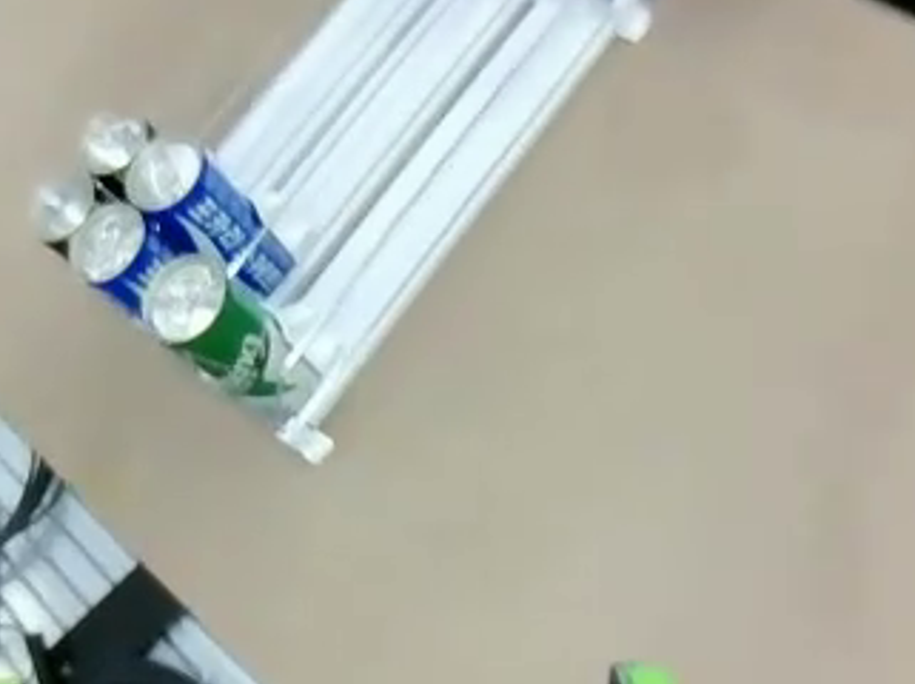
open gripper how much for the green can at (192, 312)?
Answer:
4.9 centimetres
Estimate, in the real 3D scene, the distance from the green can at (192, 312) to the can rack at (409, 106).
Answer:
26.4 centimetres
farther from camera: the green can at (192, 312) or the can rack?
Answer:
the can rack
